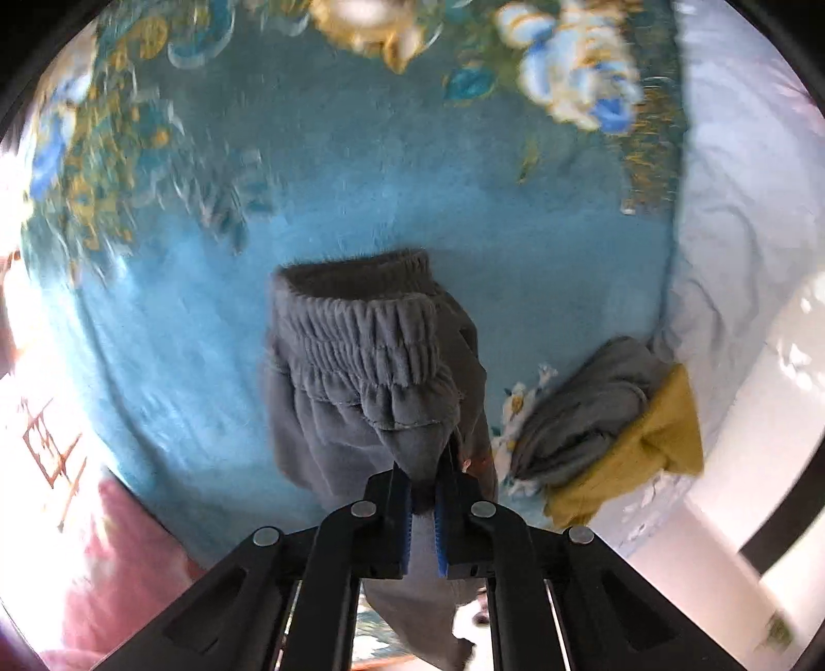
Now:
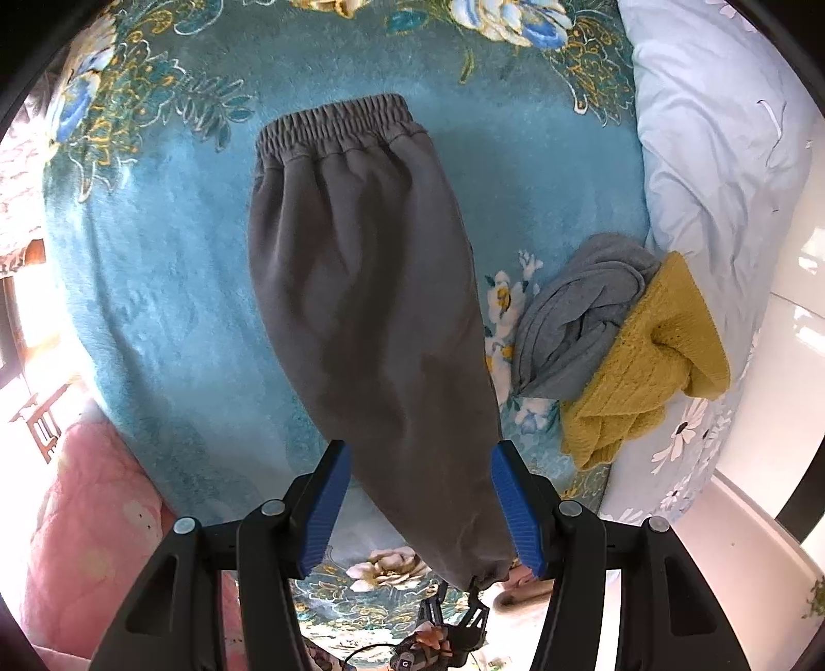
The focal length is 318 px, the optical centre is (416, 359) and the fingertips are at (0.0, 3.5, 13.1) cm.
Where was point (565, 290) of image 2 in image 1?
[574, 409]
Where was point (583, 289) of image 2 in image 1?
[590, 409]
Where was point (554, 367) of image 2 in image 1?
[551, 461]
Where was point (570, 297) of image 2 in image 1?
[577, 414]
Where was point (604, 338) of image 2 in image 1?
[599, 449]
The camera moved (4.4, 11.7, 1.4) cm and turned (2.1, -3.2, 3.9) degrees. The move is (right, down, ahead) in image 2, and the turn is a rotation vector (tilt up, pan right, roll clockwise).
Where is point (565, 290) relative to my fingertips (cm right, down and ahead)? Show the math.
Same point in image 1: (574, 409)
Lens distortion: too large to triangulate
Depth ≈ 30.5 cm
Right of the camera ≈ 15.8 cm
Down from the camera ≈ -7.3 cm
From the fingertips = (right, down, depth) - fingertips = (15.8, -7.3, 30.5) - (0.0, 3.5, 13.1) = (15.8, -10.8, 17.4) cm
Would closing now pinch that exact spot? no
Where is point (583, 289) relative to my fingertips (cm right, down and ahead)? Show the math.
Same point in image 1: (590, 409)
Lens distortion: too large to triangulate
Depth ≈ 29.2 cm
Right of the camera ≈ 17.3 cm
Down from the camera ≈ -7.2 cm
From the fingertips = (right, down, depth) - fingertips = (17.3, -7.2, 29.2) - (0.0, 3.5, 13.1) = (17.3, -10.7, 16.1) cm
Would closing now pinch that exact spot? no
